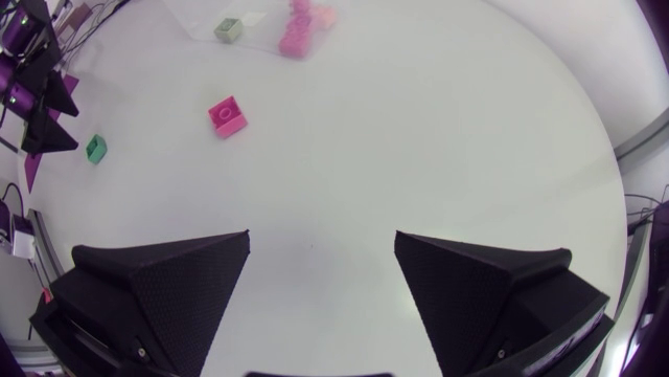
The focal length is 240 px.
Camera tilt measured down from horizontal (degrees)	75 deg
